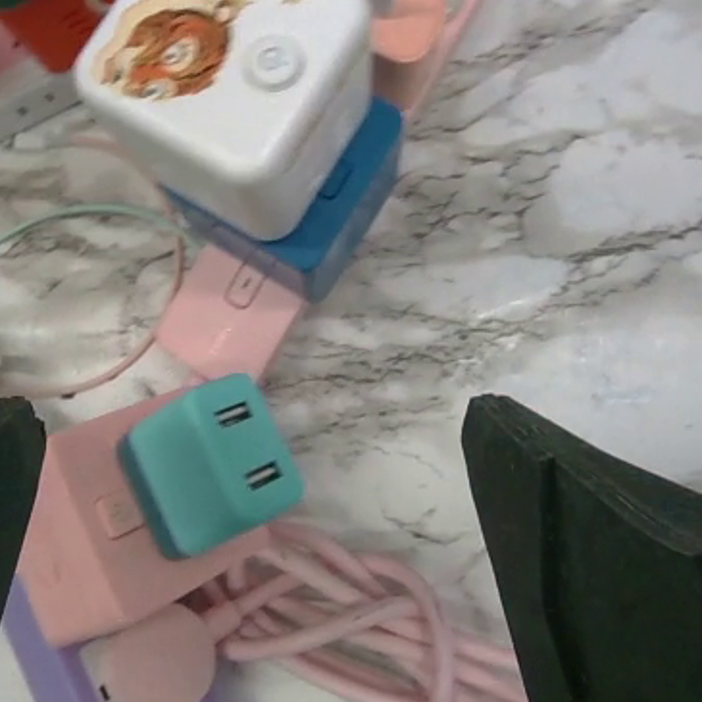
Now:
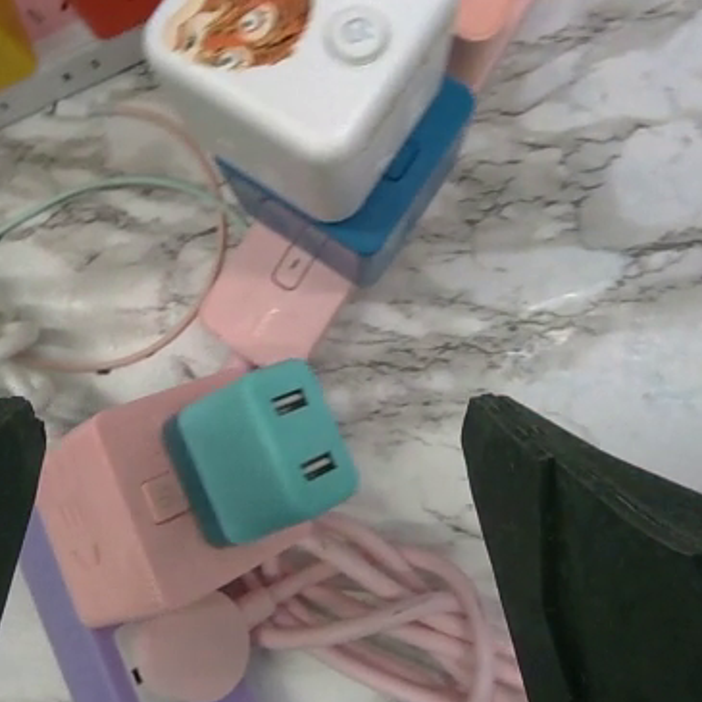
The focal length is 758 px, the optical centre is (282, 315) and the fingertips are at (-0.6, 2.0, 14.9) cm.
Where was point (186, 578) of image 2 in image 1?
[143, 591]
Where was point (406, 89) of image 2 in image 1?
[326, 112]
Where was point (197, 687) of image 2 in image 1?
[163, 701]
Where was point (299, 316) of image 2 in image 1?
[253, 333]
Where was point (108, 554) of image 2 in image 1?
[67, 572]
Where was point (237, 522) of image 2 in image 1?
[189, 534]
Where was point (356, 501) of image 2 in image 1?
[315, 511]
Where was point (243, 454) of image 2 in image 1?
[191, 467]
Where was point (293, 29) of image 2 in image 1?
[213, 60]
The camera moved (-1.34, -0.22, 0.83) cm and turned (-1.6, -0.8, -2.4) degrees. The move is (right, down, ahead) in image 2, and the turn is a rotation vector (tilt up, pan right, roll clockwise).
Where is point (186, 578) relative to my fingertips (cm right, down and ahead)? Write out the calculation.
Same point in image 1: (143, 591)
Lens distortion: small
Without the rotation = (143, 591) rotated by (1.6, 0.8, 2.4) degrees = (144, 561)
Disparity in x = 144 - 186 = -42 px
Pixels from centre = 144 - 282 = -138 px
Depth = (focal length * move right - pixels from centre * move ahead) / disparity = (758 * (-1.34) - (-138) * 0.83) / (-42) = (-1015.72 - (-114.54)) / (-42) = -901.18 / (-42) = 21.5 cm
Right of the camera = (x - centre x) * depth / focal length = (186 - 282) * 21.5 / 758 = -2.7 cm
Down from the camera = (y - centre y) * depth / focal length = (578 - 315) * 21.5 / 758 = 7.5 cm
Offset = (right, down, depth) - fingertips = (-2.7, 7.5, 21.5) - (-0.6, 2.0, 14.9) = (-2.1, 5.5, 6.6) cm
Between the fingers? no
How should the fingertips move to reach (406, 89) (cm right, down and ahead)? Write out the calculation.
Same point in image 1: (326, 112)
Lens distortion: small
Without the rotation = (326, 112) rotated by (1.6, 0.8, 2.4) degrees = (346, 91)
Disparity in x = 346 - 406 = -60 px
Pixels from centre = 346 - 282 = 64 px
Depth = (focal length * move right - pixels from centre * move ahead) / disparity = (758 * (-1.34) - 64 * 0.83) / (-60) = (-1015.72 - 53.12) / (-60) = -1068.84 / (-60) = 17.8 cm
Right of the camera = (x - centre x) * depth / focal length = (406 - 282) * 17.8 / 758 = 2.9 cm
Down from the camera = (y - centre y) * depth / focal length = (89 - 315) * 17.8 / 758 = -5.3 cm
Offset = (right, down, depth) - fingertips = (2.9, -5.3, 17.8) - (-0.6, 2.0, 14.9) = (3.5, -7.3, 2.9) cm
Between the fingers? no
